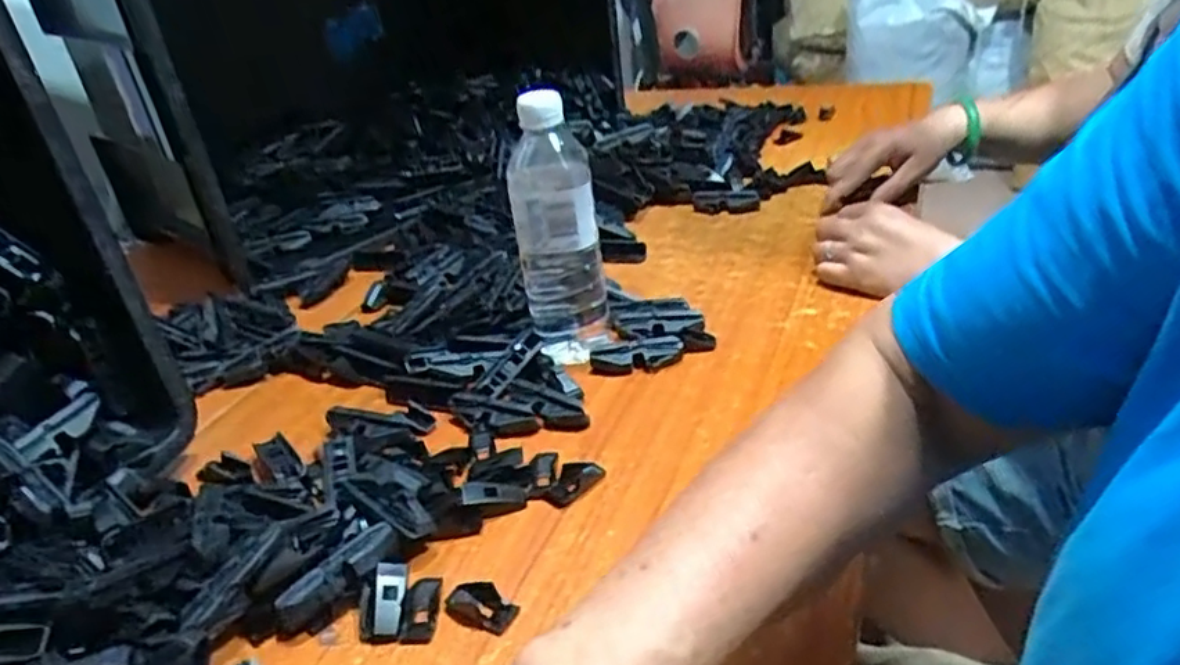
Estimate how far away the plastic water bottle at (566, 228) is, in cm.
60.7
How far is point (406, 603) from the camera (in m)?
0.42
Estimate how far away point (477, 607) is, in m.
0.43
